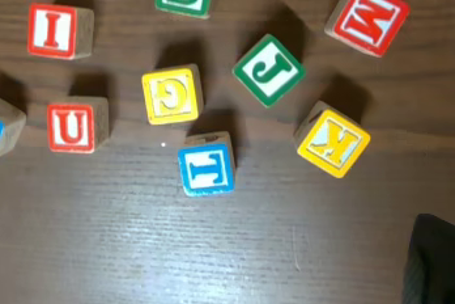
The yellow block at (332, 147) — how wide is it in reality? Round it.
Somewhere near 3 centimetres.
